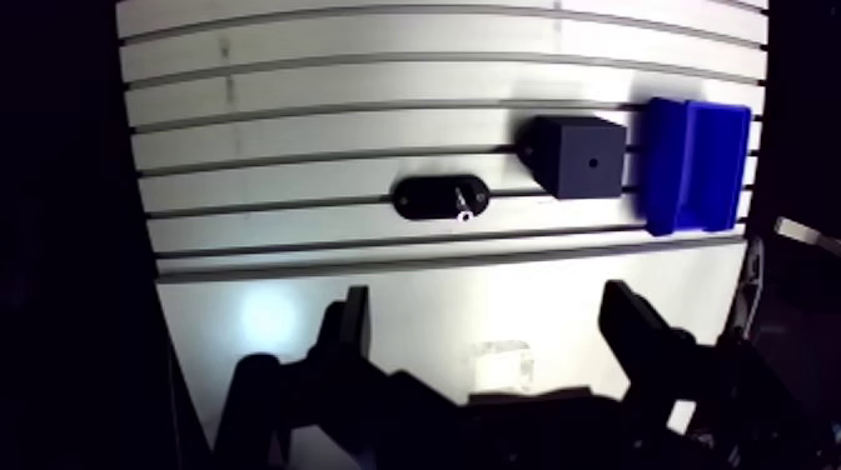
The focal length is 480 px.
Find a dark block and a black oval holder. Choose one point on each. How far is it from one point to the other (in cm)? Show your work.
Dark block: pixel (577, 156), depth ≈ 43.7 cm
Black oval holder: pixel (438, 198), depth ≈ 49.9 cm
Gap in the image plane ≈ 13.6 cm
Depth gap = 49.9 - 43.7 = 6.2 cm
Total distance = √(gap in the image plane² + depth gap²) = √(13.6² + 6.2²) = 14.9 cm
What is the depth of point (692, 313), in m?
0.60
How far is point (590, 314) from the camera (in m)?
0.59
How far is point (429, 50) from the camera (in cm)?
45.4
